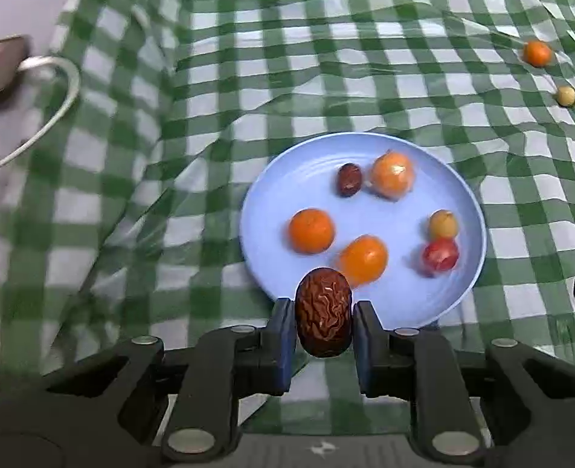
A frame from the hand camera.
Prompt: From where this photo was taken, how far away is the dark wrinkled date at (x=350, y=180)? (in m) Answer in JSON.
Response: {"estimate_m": 0.39}

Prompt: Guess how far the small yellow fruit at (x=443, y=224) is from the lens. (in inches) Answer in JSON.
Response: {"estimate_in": 14}

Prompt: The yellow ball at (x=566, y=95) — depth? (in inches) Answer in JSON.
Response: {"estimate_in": 18}

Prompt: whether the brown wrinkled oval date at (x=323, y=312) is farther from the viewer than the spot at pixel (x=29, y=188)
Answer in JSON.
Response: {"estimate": false}

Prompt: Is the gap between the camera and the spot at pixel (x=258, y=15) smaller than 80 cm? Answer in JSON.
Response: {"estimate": true}

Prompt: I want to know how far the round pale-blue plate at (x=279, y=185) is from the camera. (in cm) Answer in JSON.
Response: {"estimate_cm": 39}

